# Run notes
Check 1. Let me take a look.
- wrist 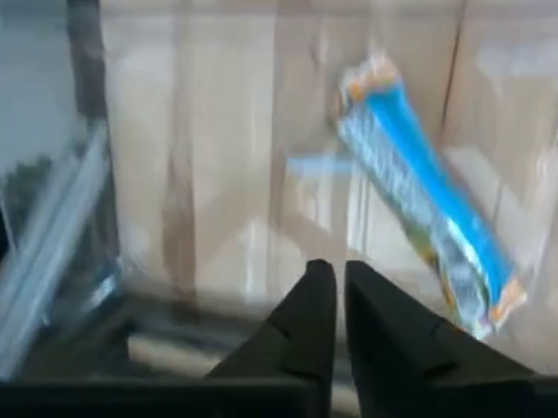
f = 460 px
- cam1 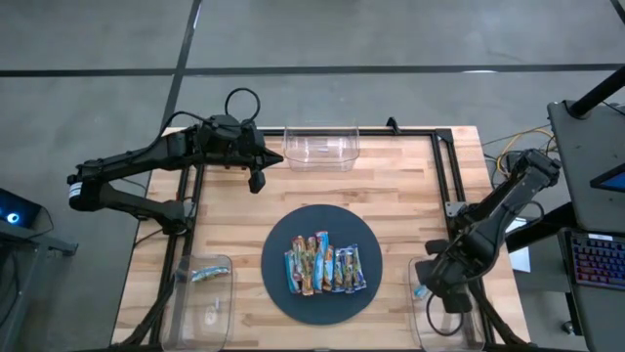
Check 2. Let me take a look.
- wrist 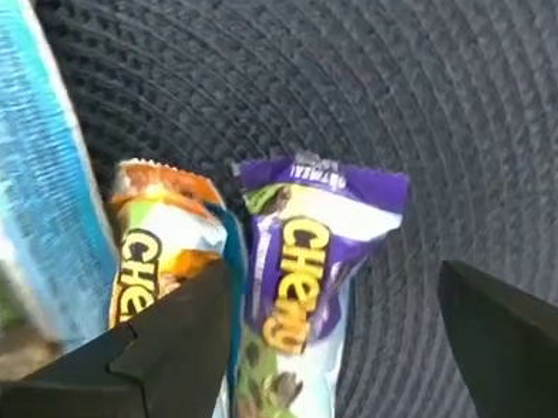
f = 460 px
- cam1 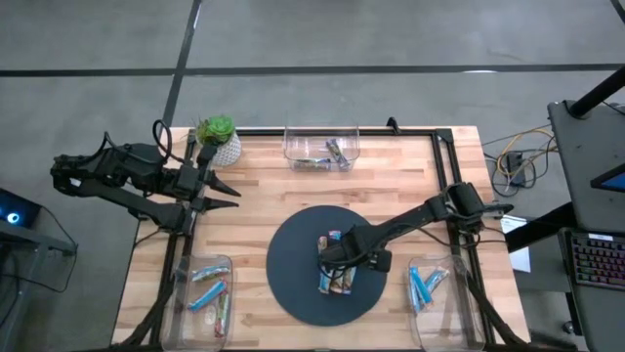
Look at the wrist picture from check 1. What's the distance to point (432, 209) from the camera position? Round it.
Point (432, 209) is at a depth of 20 cm.
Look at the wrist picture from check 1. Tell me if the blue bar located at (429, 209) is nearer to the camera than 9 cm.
No
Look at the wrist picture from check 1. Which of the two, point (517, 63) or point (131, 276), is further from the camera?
For point (517, 63) versus point (131, 276), the deeper object is point (131, 276).
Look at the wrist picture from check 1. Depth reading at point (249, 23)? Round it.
The estimated depth of point (249, 23) from the camera is 23 cm.
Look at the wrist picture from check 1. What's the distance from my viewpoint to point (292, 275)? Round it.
The estimated depth of point (292, 275) from the camera is 27 cm.
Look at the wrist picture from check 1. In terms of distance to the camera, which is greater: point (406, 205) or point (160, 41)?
Given point (406, 205) and point (160, 41), the farther one from the lens is point (160, 41).
